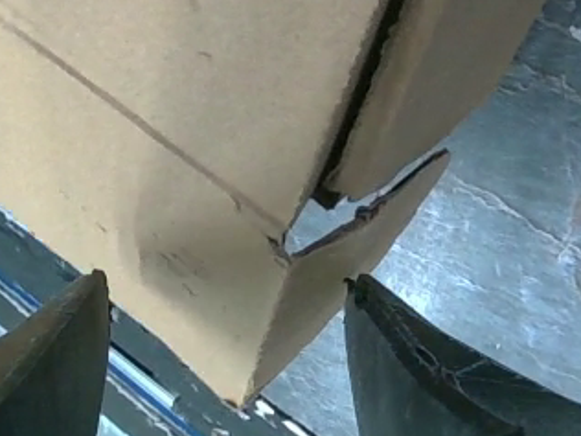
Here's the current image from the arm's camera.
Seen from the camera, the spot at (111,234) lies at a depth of 15.0 cm.
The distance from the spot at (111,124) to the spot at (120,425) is 31.6 cm.
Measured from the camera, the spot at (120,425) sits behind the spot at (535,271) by 22.3 cm.
